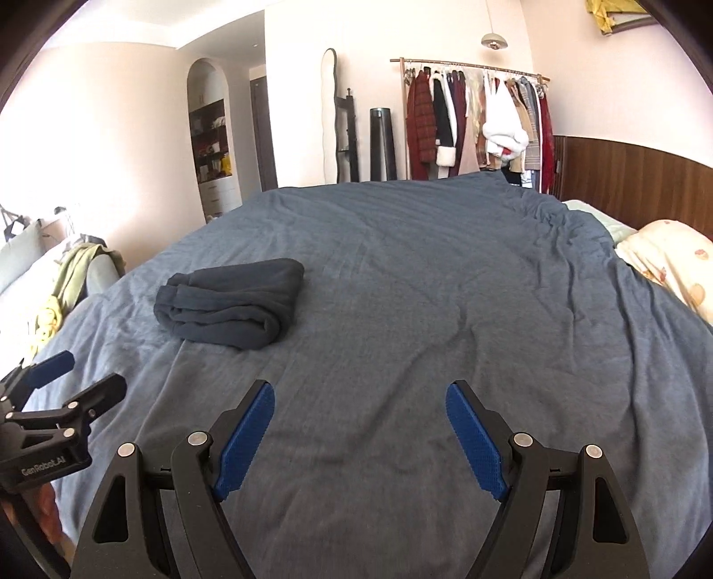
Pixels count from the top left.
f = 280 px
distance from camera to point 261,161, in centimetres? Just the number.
335.4
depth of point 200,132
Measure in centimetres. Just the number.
296.2
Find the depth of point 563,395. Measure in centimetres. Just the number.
23.3
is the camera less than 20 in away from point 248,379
Yes
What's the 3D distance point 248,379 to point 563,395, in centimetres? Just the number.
36.6
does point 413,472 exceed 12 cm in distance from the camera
Yes
